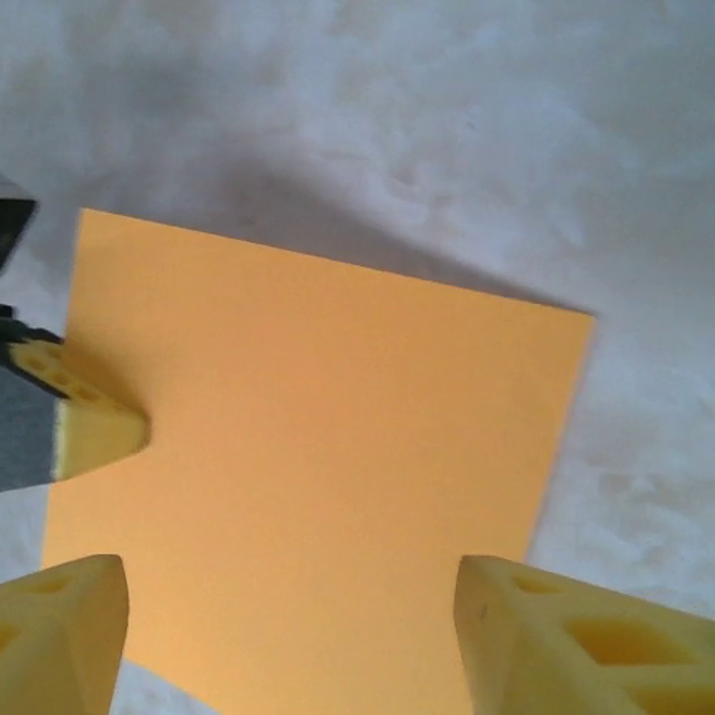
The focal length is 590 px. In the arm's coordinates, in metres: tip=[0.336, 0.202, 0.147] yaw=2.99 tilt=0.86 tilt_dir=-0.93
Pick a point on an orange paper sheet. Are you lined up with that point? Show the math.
Orange paper sheet: pixel (359, 420)
Going straight down, the gripper lands at: (544, 502)
Offset right in the image ≈ -0.059 m
Offset up in the image ≈ 0.027 m
Image right, in the arm's axes = (cos(yaw), sin(yaw)) = (cos(2.99), sin(2.99)) = (-0.989, 0.151)
Image up, in the arm's axes = (-sin(yaw), cos(yaw)) = (-0.151, -0.989)
Move = offset right × image right + offset up × image up = -0.059 × (-0.989, 0.151) + 0.027 × (-0.151, -0.989) = (0.054, -0.036) m
Target = tip + move = (0.336, 0.202) + (0.054, -0.036) = (0.390, 0.166) m
Distance to move = √(0.054² + (-0.036)²) = 0.065 m
Lined up (within 0.02 m)? 0.065 ≥ 0.02, so no
